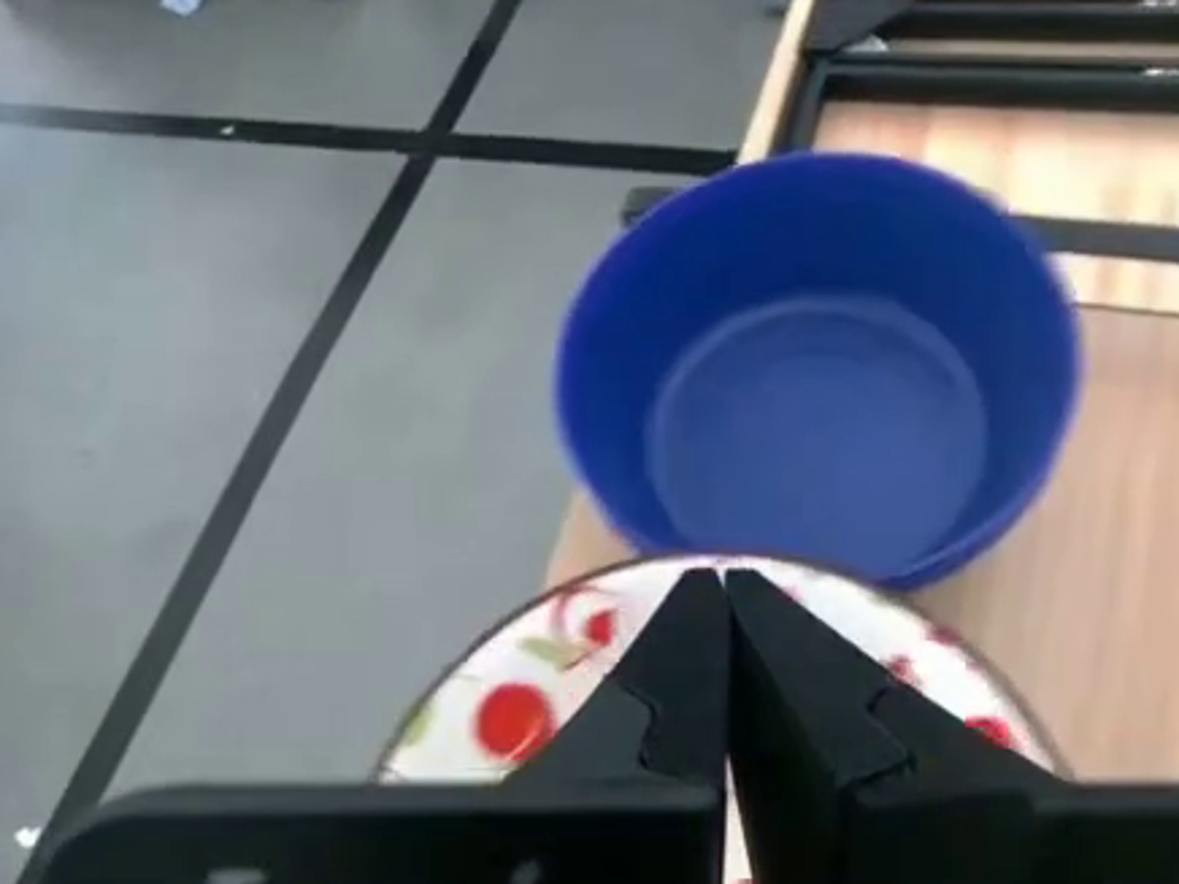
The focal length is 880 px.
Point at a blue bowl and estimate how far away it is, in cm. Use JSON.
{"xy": [817, 352], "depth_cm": 24.3}
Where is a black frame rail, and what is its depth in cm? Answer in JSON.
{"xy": [866, 14], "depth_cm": 52.1}
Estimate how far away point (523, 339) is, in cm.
160.4
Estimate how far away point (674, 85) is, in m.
1.836
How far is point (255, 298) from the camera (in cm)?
179.6
